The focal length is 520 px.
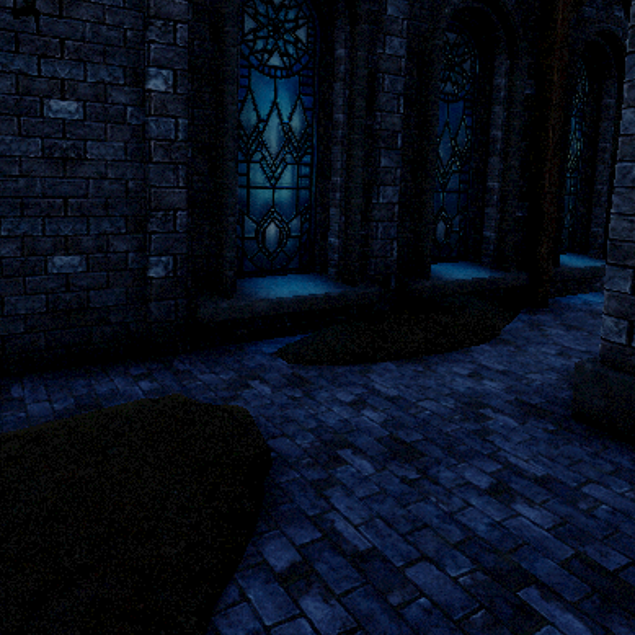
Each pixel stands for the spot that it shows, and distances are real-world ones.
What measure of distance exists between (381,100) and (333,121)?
2.35ft

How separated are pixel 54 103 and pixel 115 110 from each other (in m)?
0.55

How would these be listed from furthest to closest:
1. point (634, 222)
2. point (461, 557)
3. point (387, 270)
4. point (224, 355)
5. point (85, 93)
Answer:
1. point (387, 270)
2. point (224, 355)
3. point (85, 93)
4. point (634, 222)
5. point (461, 557)

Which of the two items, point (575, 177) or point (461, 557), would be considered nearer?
point (461, 557)

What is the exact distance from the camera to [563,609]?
2679 millimetres

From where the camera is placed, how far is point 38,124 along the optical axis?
4591mm

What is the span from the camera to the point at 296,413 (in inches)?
179

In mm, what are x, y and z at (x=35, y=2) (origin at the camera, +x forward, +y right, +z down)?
(4306, -2595, -2889)

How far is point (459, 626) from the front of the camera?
2.56 m

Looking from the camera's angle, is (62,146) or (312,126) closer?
(62,146)

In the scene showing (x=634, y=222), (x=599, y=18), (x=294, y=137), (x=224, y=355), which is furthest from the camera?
(x=599, y=18)

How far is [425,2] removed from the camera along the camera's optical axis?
6.62 meters

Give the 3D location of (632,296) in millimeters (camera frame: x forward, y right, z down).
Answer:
(4144, 2414, -200)

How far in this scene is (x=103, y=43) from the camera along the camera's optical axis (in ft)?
15.4

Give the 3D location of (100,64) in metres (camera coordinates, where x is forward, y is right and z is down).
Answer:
(4.73, -2.14, -2.49)

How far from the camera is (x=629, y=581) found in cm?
287

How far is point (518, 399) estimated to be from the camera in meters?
5.05

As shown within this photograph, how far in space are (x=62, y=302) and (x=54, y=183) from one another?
3.86 feet

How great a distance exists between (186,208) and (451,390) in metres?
3.28

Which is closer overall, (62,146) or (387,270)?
(62,146)

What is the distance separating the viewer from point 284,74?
6201 mm

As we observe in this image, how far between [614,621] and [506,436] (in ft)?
5.73

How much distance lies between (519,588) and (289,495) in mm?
1330
